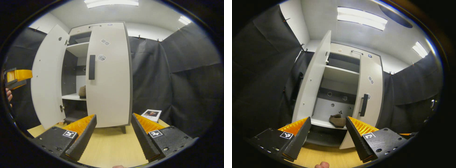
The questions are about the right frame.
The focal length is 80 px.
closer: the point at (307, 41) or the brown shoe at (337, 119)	The brown shoe at (337, 119)
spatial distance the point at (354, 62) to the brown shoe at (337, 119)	54 cm
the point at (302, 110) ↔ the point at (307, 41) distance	250 cm
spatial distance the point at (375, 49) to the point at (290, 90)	274 cm
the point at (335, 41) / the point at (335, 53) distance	199 cm
